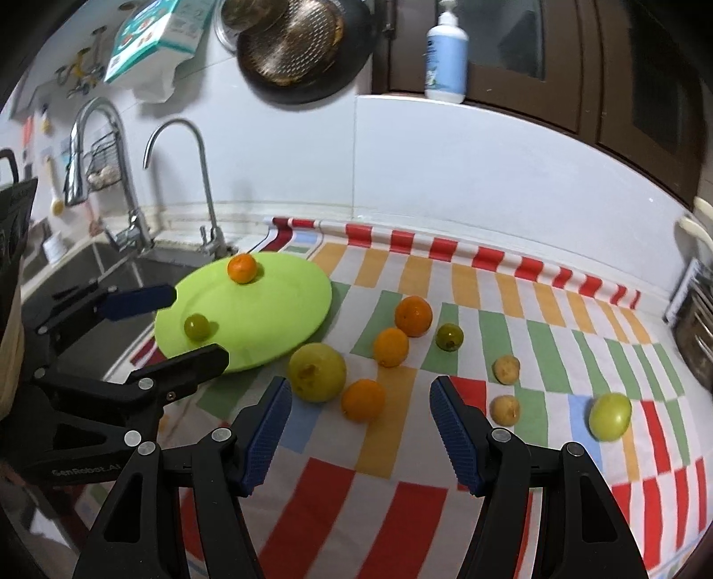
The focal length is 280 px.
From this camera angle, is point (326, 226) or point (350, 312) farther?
point (326, 226)

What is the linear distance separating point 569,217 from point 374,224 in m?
0.327

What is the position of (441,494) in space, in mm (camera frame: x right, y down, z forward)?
(59, 136, 159)

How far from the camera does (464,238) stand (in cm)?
40.2

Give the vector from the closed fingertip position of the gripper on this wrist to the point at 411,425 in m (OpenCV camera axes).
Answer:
(0.040, 0.060, 0.078)

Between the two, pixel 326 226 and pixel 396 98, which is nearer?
pixel 396 98

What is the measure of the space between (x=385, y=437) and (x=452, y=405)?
0.428 ft

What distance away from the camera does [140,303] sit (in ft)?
0.454

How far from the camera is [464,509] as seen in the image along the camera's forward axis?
0.483 ft

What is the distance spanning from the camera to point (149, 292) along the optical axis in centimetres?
14.2

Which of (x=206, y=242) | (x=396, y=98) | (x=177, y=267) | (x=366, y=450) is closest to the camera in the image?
(x=366, y=450)

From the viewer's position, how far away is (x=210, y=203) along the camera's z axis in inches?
15.04

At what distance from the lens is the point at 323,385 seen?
0.650ft

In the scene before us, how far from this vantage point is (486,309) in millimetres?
329

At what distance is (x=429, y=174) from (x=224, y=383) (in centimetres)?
38.0

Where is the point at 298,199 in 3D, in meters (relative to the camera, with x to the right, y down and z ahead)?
(-0.108, -0.187, 0.447)

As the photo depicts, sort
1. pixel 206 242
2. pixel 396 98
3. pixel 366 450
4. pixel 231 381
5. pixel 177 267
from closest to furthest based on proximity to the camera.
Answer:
pixel 366 450 < pixel 231 381 < pixel 396 98 < pixel 206 242 < pixel 177 267

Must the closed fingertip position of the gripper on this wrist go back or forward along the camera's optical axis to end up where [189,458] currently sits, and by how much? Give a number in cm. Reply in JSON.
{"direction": "back", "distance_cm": 7.0}

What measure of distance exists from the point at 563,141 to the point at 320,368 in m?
0.441

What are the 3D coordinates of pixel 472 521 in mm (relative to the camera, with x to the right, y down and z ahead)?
(80, 153, 139)

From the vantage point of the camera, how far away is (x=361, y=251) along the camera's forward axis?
0.436m

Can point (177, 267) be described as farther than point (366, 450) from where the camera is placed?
Yes

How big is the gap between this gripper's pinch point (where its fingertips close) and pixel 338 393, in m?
0.093

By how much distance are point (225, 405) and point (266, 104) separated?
44.6 centimetres

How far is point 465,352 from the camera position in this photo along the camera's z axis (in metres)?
0.271

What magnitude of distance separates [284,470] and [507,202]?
1.433 feet

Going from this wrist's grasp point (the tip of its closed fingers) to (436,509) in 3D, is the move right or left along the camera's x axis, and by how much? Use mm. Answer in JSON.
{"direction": "right", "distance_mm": 52}
